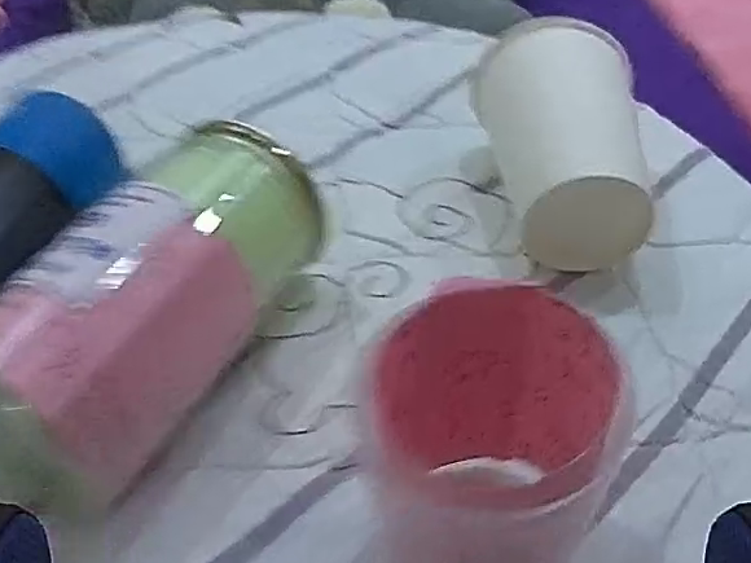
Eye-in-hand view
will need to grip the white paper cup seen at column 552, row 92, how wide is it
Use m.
0.055 m

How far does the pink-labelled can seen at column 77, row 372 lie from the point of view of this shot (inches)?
7.6 in

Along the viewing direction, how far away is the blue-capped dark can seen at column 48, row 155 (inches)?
10.8 in

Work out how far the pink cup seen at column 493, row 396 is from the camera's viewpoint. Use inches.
8.5 in

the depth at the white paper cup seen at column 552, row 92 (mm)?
292 mm

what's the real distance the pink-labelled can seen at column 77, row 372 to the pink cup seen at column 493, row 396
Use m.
0.112 m

